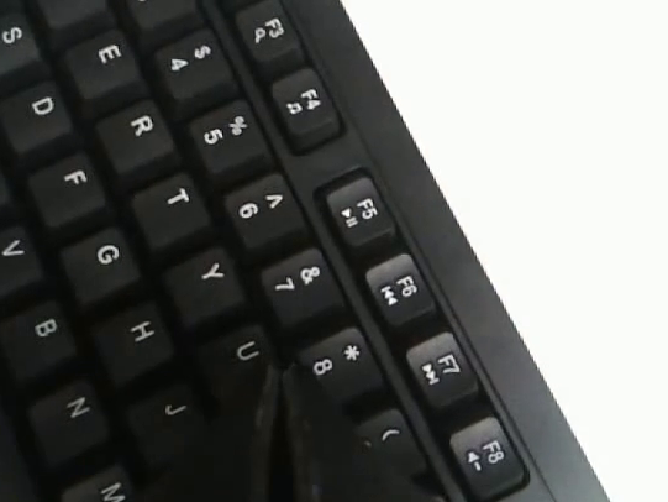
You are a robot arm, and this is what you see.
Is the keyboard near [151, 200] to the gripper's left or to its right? left
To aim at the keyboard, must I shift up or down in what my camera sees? up
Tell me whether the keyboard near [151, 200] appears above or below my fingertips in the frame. above
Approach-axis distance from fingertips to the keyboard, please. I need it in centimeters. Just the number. 3.1
